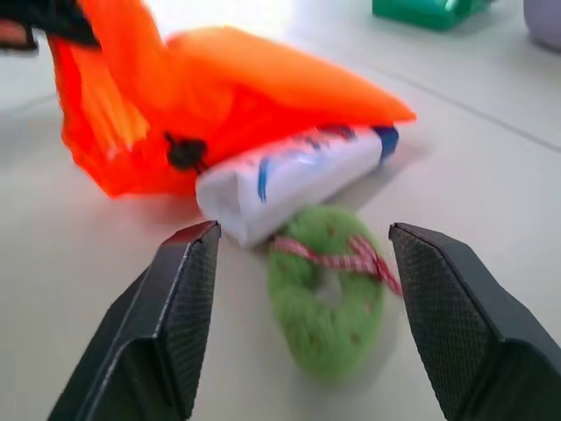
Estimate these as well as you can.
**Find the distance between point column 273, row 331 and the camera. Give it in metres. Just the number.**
0.139

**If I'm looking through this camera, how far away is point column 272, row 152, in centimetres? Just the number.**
17.0

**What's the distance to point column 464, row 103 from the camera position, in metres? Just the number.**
0.262

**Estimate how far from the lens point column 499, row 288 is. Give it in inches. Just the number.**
2.6

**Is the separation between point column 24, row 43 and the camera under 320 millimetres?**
Yes

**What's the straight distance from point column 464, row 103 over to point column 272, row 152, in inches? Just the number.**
7.1

